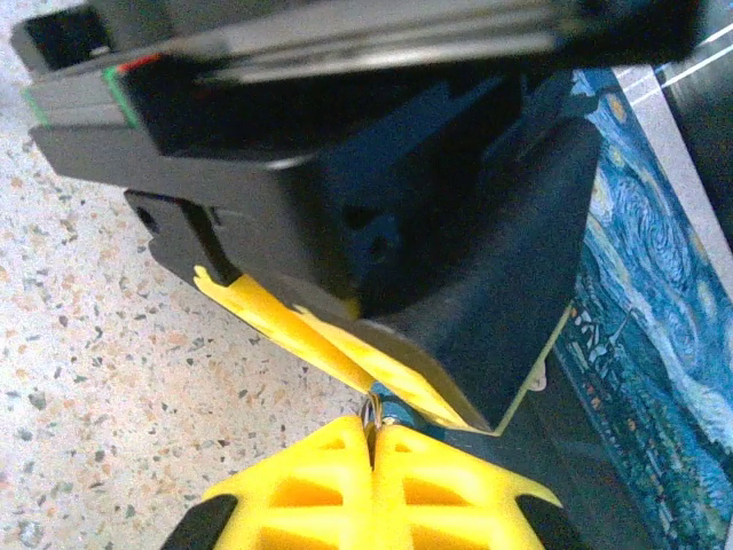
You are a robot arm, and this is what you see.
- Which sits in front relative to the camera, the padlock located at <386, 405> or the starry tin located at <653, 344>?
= padlock
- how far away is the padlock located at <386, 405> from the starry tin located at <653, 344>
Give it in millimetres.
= 99
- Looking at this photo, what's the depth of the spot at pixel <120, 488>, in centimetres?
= 11.6
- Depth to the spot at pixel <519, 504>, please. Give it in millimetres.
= 61
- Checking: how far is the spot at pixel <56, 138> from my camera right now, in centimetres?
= 6.9
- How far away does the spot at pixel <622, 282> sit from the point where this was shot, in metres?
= 0.142
